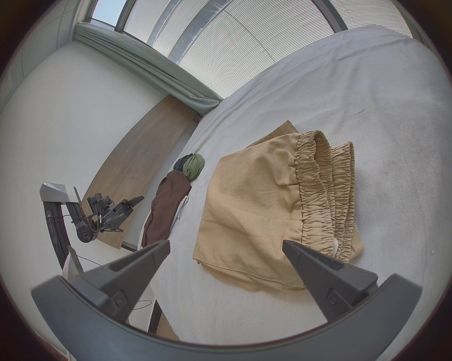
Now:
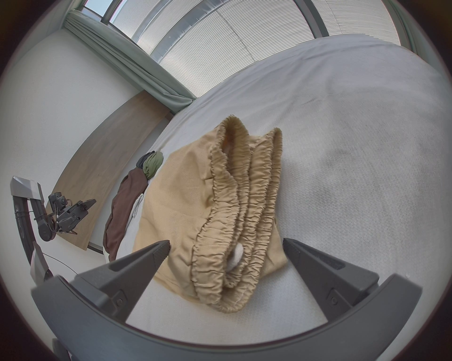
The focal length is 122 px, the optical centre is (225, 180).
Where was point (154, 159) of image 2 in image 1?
[195, 162]
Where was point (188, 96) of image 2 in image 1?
[214, 98]
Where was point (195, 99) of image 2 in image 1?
[222, 100]
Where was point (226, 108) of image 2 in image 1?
[268, 112]
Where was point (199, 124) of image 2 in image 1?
[242, 126]
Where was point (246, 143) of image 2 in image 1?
[328, 154]
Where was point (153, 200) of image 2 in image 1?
[225, 205]
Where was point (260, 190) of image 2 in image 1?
[343, 194]
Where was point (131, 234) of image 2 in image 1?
[179, 236]
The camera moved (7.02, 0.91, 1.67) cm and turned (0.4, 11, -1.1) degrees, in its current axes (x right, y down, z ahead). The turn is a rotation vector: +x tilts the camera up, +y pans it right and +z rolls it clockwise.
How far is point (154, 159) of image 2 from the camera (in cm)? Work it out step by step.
Match in image 1: (195, 162)
Lens distortion: too large to triangulate
Depth by eye ≈ 43.0 cm
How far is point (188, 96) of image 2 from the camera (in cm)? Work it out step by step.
Match in image 1: (214, 98)
Lens distortion: too large to triangulate
Depth by eye ≈ 105.2 cm
